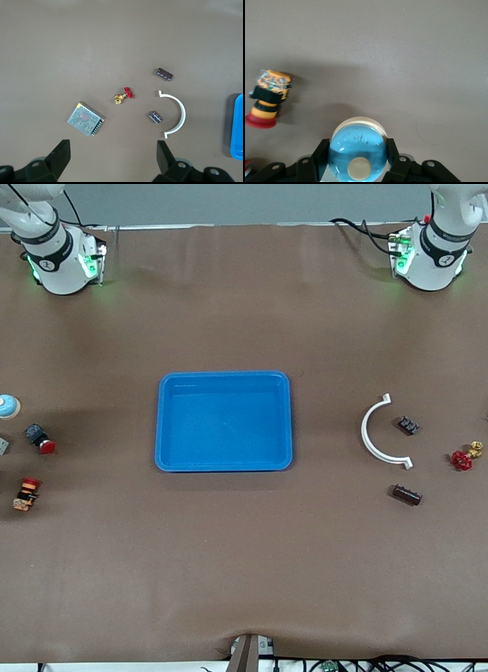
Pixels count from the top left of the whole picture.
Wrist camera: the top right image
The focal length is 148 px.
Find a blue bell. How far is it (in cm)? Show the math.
Position in the image: (358, 149)
Edge pixels: (328, 149), (386, 149)
Apparent size = 386 - 328 = 58 px
Physical size ≈ 5.4 cm
Distance = focal length · physical size / apparent size = 148 · 5.4 / 58 = 13.8 cm
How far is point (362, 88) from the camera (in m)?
0.232
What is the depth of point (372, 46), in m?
0.223
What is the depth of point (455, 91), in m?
0.251
